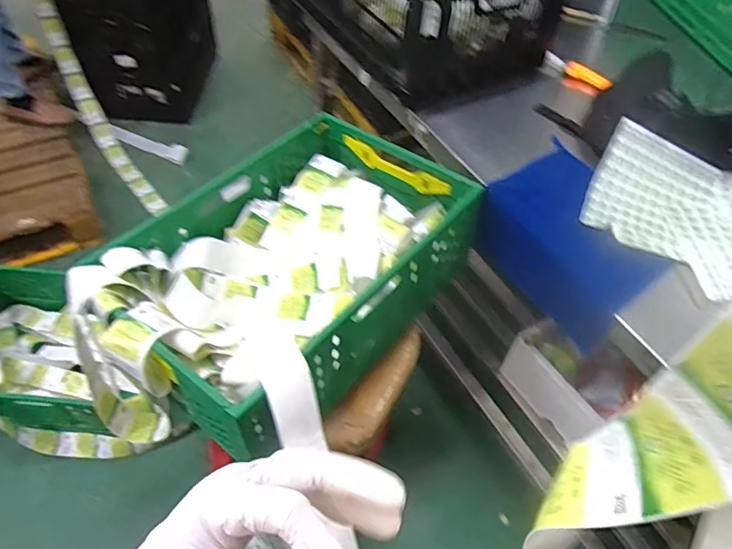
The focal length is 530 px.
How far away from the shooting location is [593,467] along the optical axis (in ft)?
1.17

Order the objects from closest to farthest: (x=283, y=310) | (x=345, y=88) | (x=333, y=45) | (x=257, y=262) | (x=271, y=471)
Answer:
(x=271, y=471) → (x=283, y=310) → (x=257, y=262) → (x=333, y=45) → (x=345, y=88)

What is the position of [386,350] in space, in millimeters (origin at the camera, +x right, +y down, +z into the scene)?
(39, 144, 1008)

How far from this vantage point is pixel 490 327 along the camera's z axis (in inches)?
56.28

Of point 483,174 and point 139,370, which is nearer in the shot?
point 139,370

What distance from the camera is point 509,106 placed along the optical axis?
118.3 cm

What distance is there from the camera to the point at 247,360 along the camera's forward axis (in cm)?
90.4

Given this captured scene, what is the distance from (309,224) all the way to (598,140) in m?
0.65

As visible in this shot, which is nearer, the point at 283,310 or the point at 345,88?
the point at 283,310

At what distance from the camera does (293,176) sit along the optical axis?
1.20 metres

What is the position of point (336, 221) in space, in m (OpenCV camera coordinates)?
(-0.061, -0.110, 1.099)

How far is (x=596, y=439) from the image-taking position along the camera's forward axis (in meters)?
0.36

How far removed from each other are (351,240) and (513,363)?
1.996 feet

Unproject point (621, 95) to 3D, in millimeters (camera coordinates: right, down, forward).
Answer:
(551, -387, 1148)

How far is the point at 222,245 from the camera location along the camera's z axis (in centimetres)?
108.2

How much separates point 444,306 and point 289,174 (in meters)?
0.58

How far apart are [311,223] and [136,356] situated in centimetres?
45.9

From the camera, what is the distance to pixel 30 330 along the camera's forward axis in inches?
77.94

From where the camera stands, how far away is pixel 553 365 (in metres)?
1.30

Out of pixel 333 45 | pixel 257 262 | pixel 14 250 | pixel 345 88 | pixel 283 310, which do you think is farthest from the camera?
pixel 14 250

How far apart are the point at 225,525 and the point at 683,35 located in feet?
5.74

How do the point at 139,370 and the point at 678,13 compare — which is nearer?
the point at 139,370

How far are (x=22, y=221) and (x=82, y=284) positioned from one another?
172.0 centimetres
